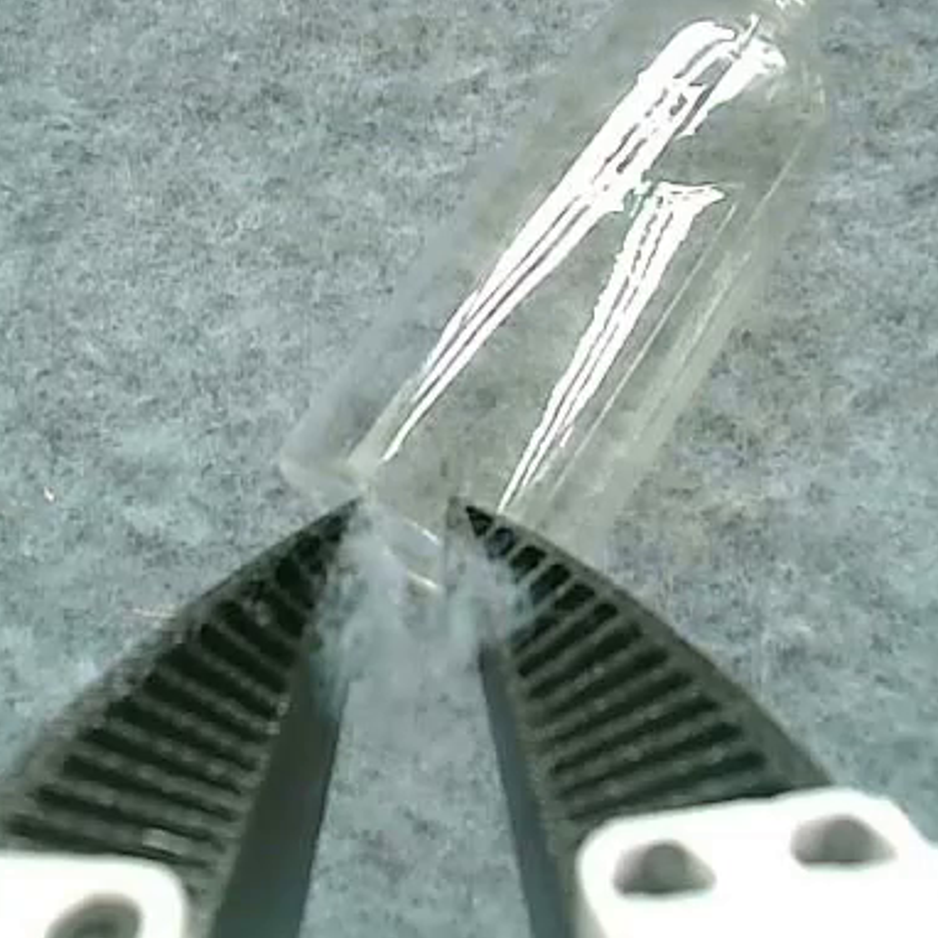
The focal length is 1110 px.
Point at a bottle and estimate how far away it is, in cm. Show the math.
Position in the image: (521, 381)
Endpoints: (484, 166), (723, 338)
Size in the image = √((723 − 484)² + (338 − 166)²) = 294 px
Actual size ≈ 4.9 cm
Depth = focal length × actual size / size in the image = 1110 × 4.9 / 294 = 18.5 cm
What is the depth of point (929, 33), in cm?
19.1
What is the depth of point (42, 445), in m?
0.18
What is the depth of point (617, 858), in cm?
7.6
